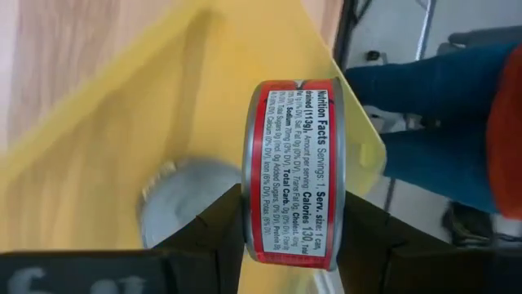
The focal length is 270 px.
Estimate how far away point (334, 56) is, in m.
0.27
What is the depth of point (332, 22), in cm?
25.9
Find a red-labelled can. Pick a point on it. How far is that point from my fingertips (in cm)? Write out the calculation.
Where the fingertips would meet: pixel (287, 196), depth ~ 11.0 cm
Red-labelled can: pixel (295, 173), depth ~ 8.5 cm
Ahead = object depth - fingertip depth = 8.5 - 11.0 = -2.5 cm
Right of the fingertips ~ 0.0 cm
Down from the fingertips ~ -1.2 cm
Straight-line distance = sqrt(ahead**2 + right**2 + down**2) = sqrt((-2.5)**2 + 0.0**2 + (-1.2)**2) = 2.8 cm
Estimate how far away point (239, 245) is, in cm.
8.4
